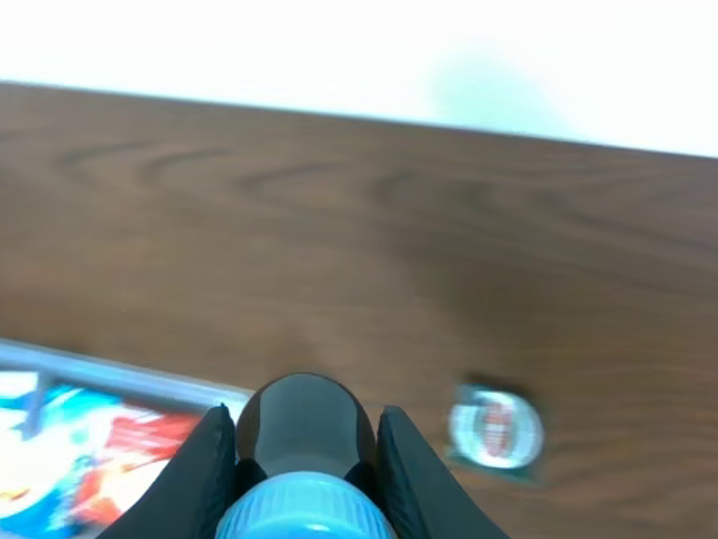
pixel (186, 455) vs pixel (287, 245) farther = Pixel (287, 245)
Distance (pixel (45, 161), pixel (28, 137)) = 1.6 in
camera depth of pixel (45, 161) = 19.9 in
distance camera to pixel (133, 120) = 20.8 in
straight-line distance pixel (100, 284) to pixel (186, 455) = 17.4 in
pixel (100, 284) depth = 17.9 in
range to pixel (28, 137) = 20.3 in
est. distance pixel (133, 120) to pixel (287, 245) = 9.2 in
